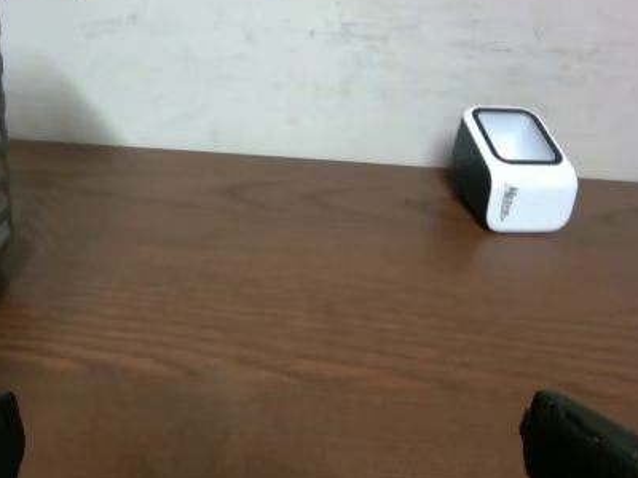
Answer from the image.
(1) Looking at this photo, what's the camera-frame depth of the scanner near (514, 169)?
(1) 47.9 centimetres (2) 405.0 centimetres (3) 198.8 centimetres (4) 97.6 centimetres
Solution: (1)
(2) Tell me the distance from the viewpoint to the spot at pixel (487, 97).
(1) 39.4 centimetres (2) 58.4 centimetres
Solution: (2)
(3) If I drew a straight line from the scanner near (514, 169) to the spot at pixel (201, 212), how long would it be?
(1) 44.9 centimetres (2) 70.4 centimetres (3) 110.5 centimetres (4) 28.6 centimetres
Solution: (4)
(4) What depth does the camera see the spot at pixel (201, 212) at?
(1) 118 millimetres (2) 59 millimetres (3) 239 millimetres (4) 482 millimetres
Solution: (4)
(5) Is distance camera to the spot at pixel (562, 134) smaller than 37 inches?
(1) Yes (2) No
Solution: (1)
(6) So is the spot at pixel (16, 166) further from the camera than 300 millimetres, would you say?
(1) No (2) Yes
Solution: (2)
